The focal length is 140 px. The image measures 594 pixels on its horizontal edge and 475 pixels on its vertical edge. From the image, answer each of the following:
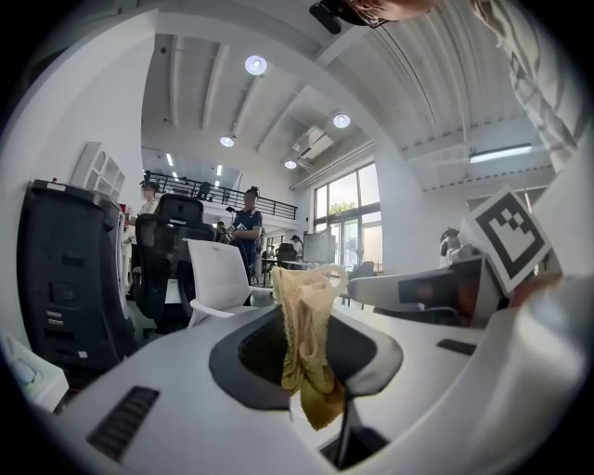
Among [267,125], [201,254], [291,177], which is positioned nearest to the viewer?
[201,254]

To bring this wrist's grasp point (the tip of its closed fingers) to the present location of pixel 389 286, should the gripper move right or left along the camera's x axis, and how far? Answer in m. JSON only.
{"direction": "right", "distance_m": 0.071}

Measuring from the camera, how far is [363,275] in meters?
1.508

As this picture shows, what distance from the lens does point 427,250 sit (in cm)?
270.7

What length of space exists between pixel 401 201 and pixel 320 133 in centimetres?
355.9

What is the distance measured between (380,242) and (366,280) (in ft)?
15.283

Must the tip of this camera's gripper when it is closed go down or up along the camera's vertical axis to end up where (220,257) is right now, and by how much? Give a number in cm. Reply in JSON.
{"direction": "down", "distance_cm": 8.8}

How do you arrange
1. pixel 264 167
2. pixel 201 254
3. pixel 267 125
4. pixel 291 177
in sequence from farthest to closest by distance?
1. pixel 291 177
2. pixel 264 167
3. pixel 267 125
4. pixel 201 254

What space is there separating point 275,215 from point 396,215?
5168 mm

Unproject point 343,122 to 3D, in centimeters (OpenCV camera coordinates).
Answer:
(144.2, -368.2, 371.2)

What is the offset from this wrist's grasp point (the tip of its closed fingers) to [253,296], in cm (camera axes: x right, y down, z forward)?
(-104.6, 132.6, 286.6)

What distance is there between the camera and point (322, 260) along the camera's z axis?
175.3 cm

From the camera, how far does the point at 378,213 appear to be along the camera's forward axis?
13.964 feet

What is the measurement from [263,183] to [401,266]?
661.2 centimetres

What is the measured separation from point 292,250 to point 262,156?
5.720m

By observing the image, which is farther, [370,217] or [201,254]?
[370,217]

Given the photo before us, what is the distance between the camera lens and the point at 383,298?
0.108m

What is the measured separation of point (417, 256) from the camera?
289.6 cm

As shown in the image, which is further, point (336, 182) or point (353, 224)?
point (336, 182)

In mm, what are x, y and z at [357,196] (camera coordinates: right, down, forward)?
(2205, -1513, 4974)

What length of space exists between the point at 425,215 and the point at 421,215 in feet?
0.313

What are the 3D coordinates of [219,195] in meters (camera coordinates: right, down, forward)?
(-3.491, -1.793, 5.534)

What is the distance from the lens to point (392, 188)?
3606mm

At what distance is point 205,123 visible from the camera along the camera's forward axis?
13.823ft

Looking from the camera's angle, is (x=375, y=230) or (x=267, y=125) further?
(x=267, y=125)

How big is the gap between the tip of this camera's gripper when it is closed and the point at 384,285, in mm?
70

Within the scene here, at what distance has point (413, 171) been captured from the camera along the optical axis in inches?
82.96
